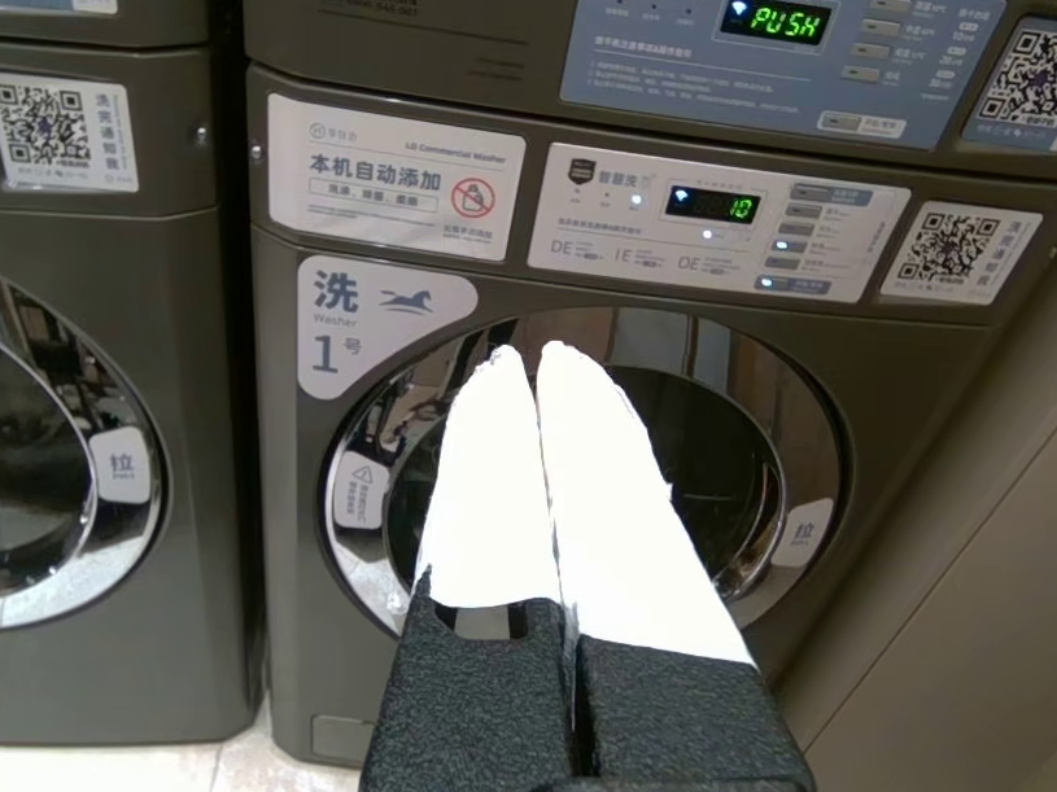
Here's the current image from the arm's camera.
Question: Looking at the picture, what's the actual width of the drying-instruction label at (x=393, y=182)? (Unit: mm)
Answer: 102 millimetres

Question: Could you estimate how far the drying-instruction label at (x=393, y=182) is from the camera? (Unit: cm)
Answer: 63.7 centimetres

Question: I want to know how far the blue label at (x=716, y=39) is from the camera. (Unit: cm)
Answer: 56.0 centimetres

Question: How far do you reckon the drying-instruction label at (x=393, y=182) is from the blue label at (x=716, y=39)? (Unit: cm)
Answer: 24.6 centimetres

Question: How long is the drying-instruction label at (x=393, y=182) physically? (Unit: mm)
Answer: 188 millimetres

